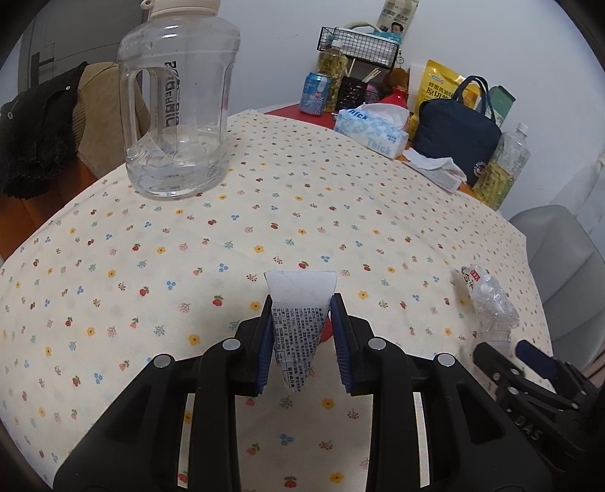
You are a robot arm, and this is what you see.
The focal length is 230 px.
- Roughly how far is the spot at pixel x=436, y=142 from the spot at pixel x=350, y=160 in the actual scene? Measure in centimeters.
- Approximately 29.0 cm.
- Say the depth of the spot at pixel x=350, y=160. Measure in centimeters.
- Its depth is about 35.6 cm.
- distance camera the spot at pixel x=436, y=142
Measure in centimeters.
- I'd estimate 46.0 cm.
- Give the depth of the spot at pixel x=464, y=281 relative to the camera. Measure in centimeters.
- The camera is 21.2 cm from the spot at pixel x=464, y=281.
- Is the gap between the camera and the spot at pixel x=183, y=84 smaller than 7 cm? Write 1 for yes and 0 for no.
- 0
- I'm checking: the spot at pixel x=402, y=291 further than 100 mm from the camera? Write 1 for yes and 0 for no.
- 1
